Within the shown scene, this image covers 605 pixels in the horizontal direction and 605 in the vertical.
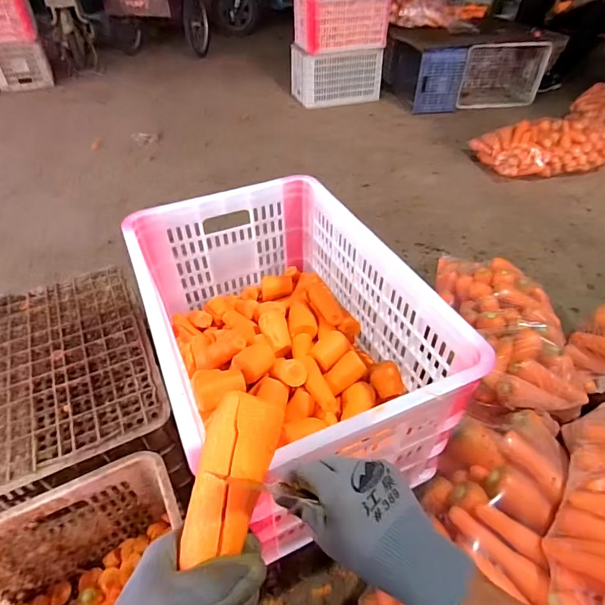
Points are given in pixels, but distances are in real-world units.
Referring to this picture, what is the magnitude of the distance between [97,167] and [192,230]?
4.704 ft

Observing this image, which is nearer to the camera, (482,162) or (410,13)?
(482,162)

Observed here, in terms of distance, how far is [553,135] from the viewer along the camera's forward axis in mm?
1622

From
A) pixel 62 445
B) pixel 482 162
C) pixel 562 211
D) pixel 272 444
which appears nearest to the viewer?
pixel 272 444

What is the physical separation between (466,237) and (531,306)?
610 mm

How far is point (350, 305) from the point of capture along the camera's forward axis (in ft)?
2.478

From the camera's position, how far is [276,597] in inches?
29.71

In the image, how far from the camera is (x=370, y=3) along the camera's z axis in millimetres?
2010

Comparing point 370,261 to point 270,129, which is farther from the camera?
point 270,129

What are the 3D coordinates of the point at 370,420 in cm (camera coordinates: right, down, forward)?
(6.9, 11.9, 41.4)

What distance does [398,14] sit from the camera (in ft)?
7.207

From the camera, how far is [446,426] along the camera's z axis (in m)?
0.520

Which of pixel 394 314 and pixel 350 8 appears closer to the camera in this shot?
pixel 394 314

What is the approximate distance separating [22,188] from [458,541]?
2.015 m

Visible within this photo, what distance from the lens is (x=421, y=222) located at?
5.052ft

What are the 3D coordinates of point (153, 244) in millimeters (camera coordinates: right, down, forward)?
(-263, -103, 724)

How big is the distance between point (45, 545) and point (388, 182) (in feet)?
5.450

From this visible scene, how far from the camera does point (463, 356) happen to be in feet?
1.664

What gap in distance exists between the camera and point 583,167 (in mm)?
1672

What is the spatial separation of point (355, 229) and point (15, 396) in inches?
26.95

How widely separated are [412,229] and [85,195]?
4.375 ft

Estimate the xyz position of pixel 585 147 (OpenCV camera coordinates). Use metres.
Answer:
(1.135, -0.625, 1.644)

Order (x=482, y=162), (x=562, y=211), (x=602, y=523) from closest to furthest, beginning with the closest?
(x=602, y=523) → (x=562, y=211) → (x=482, y=162)
